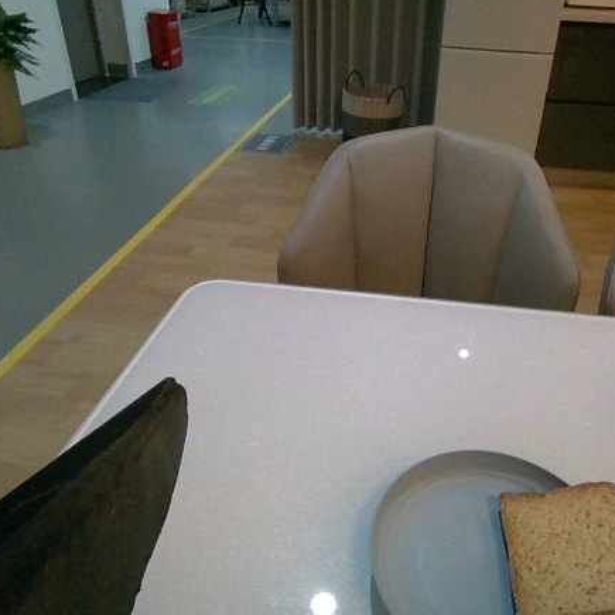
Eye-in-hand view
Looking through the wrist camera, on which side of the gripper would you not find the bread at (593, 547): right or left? left
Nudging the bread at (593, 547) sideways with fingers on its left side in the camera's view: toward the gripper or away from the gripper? away from the gripper
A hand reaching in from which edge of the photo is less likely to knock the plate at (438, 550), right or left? left
